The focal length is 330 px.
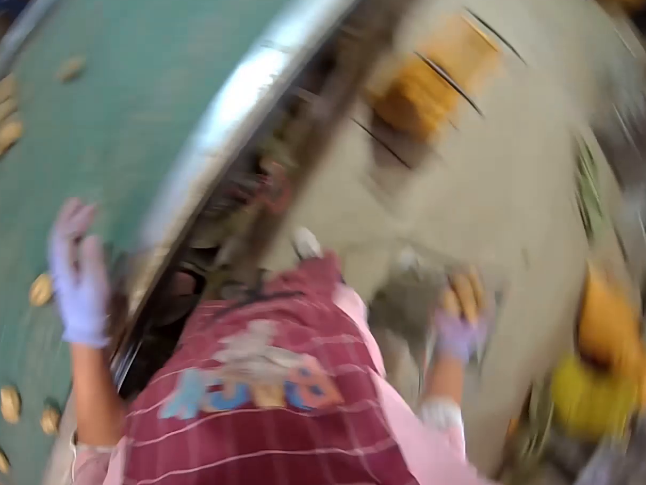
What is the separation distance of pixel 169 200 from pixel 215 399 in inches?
11.44

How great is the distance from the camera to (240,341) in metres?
0.324

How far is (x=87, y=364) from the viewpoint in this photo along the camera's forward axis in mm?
272

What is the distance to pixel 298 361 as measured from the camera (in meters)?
0.267

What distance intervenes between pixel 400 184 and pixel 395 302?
1.903 ft

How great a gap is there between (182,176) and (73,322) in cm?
23.7

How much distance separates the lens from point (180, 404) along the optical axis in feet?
0.713

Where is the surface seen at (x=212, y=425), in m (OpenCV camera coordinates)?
(-0.074, 0.127, 0.194)

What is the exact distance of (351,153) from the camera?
1.456 metres

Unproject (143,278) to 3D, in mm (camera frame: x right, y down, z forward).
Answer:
(-230, 44, 377)

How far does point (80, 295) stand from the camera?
0.268 metres

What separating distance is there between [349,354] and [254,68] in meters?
0.373

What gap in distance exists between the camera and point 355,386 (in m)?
0.243

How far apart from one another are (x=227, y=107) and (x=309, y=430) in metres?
0.387

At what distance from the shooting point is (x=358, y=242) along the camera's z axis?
1448 millimetres

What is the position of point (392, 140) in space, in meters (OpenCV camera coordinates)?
(0.313, -0.448, 1.390)

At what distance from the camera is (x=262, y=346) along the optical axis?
301mm

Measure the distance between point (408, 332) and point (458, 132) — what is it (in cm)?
111.5
